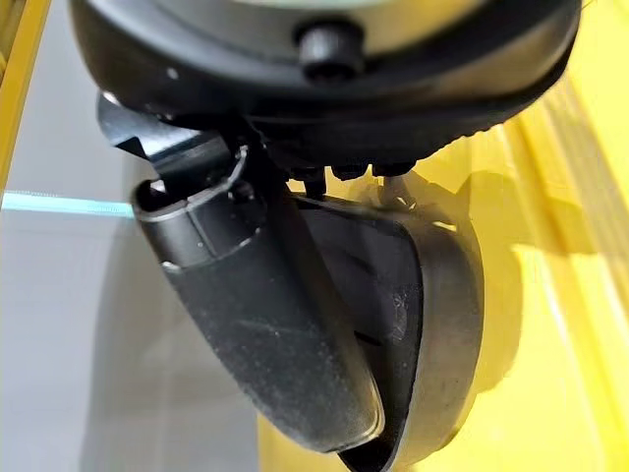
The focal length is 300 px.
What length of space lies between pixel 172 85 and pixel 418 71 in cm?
3.8

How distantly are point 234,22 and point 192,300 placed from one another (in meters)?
0.049

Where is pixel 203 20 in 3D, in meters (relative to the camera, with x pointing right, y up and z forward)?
(-0.015, 0.031, 0.040)

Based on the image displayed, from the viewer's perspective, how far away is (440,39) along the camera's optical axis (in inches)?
1.67

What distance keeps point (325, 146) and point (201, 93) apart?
0.026 metres

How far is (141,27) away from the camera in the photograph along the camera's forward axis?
4.1cm

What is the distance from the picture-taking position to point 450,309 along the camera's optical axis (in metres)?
0.122

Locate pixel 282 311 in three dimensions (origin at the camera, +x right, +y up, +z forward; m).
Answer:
(-0.007, -0.015, 0.065)

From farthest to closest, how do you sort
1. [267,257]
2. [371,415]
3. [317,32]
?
[371,415]
[267,257]
[317,32]

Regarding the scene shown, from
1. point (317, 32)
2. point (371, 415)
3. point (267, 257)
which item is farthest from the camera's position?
point (371, 415)

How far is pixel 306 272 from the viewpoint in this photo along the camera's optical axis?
6.6 cm

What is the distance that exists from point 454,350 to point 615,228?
0.234ft

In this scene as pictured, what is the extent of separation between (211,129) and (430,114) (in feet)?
0.131

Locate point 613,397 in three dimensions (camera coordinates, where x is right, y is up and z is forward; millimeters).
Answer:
(102, -52, 98)

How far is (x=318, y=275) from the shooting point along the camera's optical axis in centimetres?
7.0

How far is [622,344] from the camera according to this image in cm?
9.7

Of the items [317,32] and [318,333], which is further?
[318,333]

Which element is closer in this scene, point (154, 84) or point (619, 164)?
point (154, 84)

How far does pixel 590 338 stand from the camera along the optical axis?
0.346 feet

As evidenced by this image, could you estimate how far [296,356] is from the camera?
6.9 centimetres

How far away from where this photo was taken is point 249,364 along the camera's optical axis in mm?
68

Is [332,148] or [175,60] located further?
[332,148]
